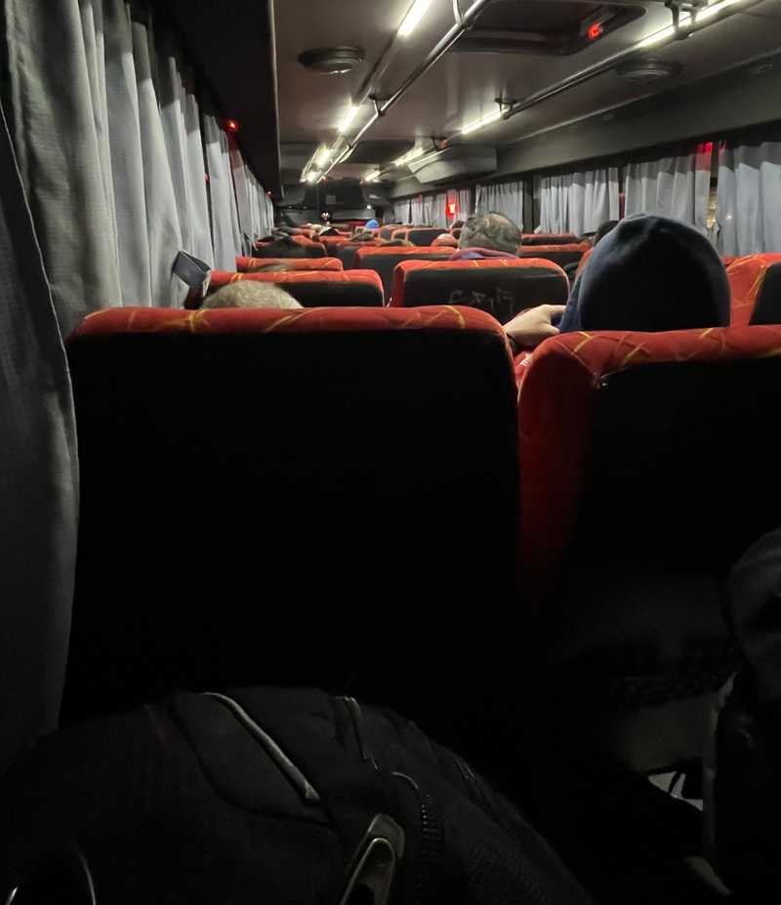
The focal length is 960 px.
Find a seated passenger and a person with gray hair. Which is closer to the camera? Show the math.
Seated passenger: at (649, 280), depth ≈ 128.5 cm
Person with gray hair: at (250, 296), depth ≈ 148.3 cm
Depths: 128.5 < 148.3
Closer: seated passenger
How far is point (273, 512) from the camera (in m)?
1.201
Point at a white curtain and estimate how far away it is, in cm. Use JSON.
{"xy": [153, 182], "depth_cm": 204.6}
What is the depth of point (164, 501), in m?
1.178
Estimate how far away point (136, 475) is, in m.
1.162
